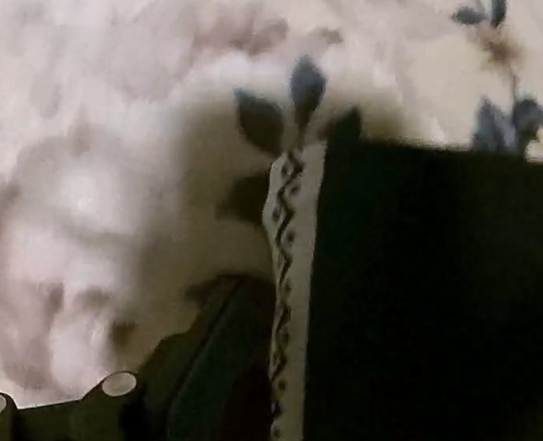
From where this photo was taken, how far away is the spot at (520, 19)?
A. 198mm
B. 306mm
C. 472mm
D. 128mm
A
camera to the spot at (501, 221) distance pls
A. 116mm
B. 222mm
A
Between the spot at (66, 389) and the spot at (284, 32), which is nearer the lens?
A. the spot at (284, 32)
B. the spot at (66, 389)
B
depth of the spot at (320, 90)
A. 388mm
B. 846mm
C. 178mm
C
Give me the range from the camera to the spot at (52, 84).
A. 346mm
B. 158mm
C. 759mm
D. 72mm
B
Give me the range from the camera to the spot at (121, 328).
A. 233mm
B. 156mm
B
